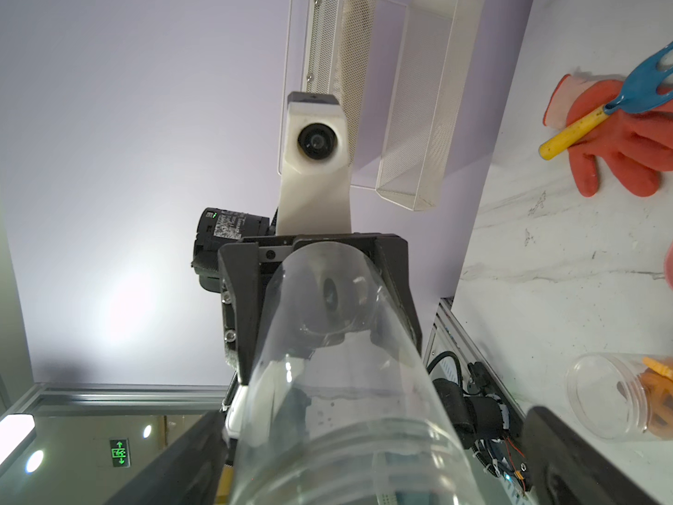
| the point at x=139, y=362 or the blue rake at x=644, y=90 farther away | the point at x=139, y=362 |
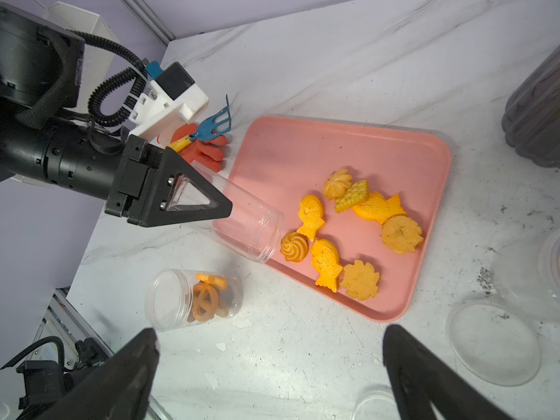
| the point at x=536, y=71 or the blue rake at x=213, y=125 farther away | the blue rake at x=213, y=125 |
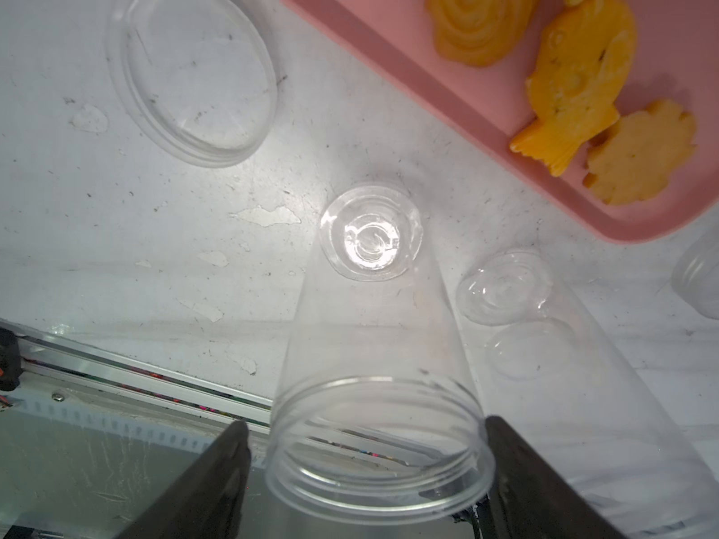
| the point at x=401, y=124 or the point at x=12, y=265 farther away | the point at x=12, y=265 |
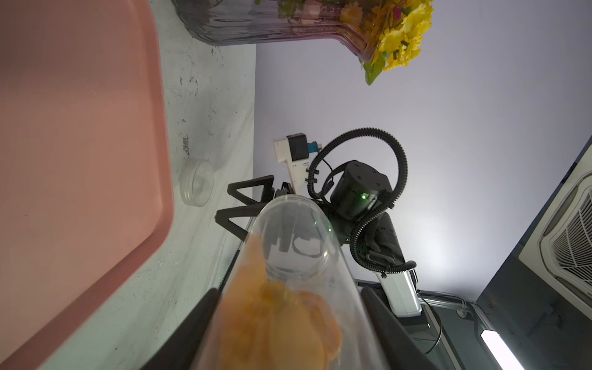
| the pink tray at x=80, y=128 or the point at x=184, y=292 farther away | the point at x=184, y=292 |
